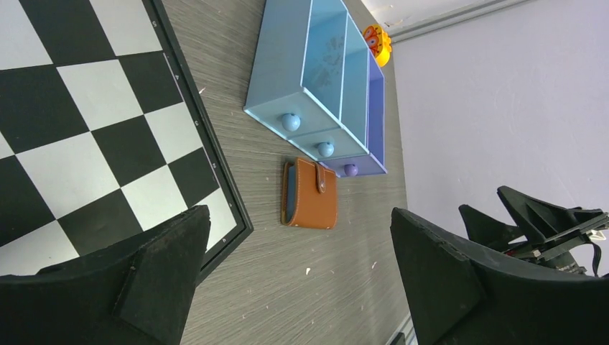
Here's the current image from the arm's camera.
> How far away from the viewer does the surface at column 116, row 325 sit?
The depth is 7.5 cm.
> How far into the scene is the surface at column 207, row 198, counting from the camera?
It's roughly 23.8 cm from the lens.
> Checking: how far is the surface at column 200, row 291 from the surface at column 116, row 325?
Looks like 18.5 cm.
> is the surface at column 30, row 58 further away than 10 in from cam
Nope.
